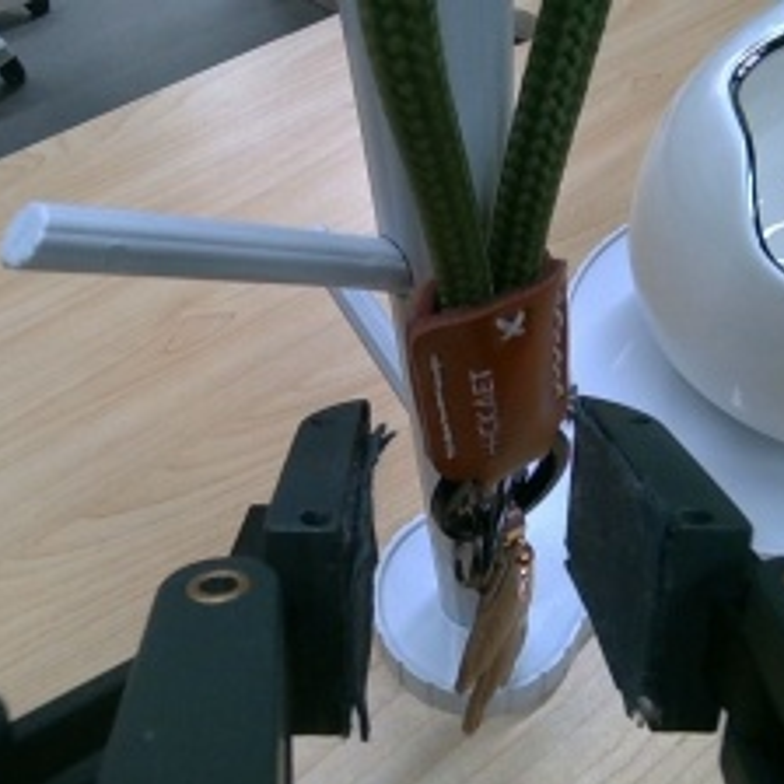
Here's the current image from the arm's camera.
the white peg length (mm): 41
